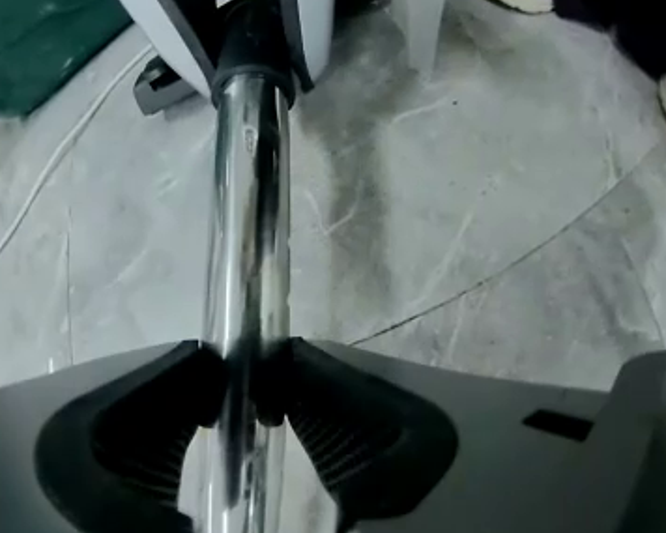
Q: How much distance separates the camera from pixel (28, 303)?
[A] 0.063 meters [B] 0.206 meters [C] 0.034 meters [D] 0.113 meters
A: [B] 0.206 meters
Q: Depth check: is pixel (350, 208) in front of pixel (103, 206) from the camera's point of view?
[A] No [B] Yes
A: [B] Yes
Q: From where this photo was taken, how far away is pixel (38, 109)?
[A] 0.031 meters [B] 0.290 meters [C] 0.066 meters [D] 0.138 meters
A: [B] 0.290 meters
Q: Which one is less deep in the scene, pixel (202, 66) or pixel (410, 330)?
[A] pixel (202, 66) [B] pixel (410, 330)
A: [A] pixel (202, 66)
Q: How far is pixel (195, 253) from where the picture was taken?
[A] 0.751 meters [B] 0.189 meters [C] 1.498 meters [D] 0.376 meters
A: [B] 0.189 meters
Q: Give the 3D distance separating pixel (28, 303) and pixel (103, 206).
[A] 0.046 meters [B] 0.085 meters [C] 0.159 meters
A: [C] 0.159 meters
